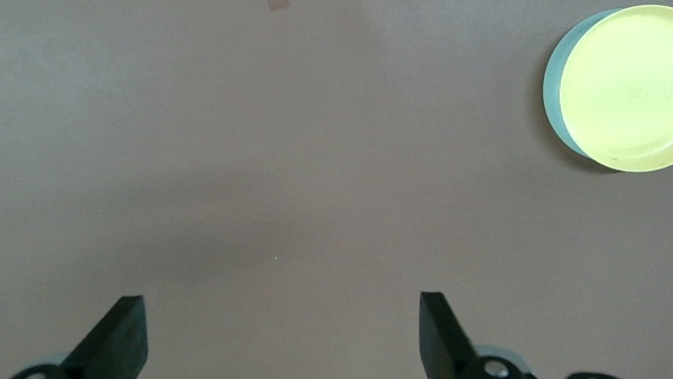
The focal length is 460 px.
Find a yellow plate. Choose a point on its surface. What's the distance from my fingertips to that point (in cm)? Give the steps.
Where the fingertips would meet: pixel (284, 302), depth: about 16.4 cm
Yellow plate: pixel (627, 74), depth: about 53.3 cm
Forward = object depth - fingertip depth = 53.3 - 16.4 = 36.9 cm
Right of the fingertips: about 37.5 cm
Down from the fingertips: about -12.3 cm
Total distance = sqrt(forward^2 + right^2 + down^2) = sqrt(36.9^2 + 37.5^2 + (-12.3)^2) = 54.0 cm
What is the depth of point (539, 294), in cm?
57.8
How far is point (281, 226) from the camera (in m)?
0.576
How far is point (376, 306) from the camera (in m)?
0.586
